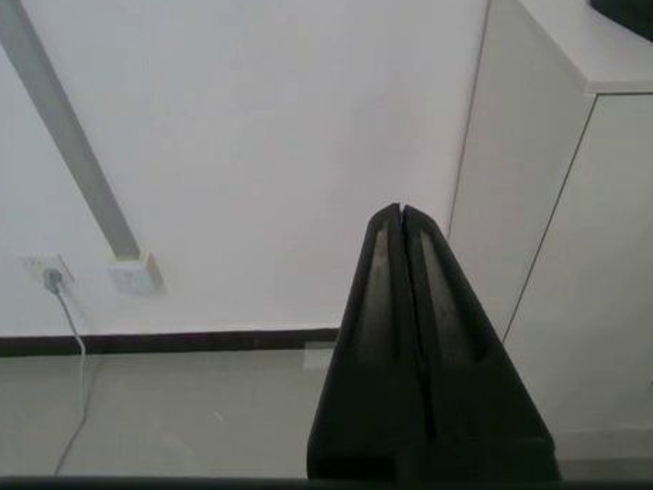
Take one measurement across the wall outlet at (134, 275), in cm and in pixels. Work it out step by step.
Real size ~ 6.7 cm
Edge pixels: (114, 279), (157, 271)
Size in pixels = sqrt((157 - 114)**2 + (279 - 271)**2) = 44 px
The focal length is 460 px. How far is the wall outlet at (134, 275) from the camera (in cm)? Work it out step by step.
Distance from the camera = focal length * real size / size in pixels = 460 * 6.7 / 44 = 70.0 cm
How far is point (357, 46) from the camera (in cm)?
52.9
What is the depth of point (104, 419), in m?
0.809
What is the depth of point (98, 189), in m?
0.624
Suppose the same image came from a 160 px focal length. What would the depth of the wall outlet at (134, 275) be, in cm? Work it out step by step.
Distance from the camera = focal length * real size / size in pixels = 160 * 6.7 / 44 = 24.4 cm
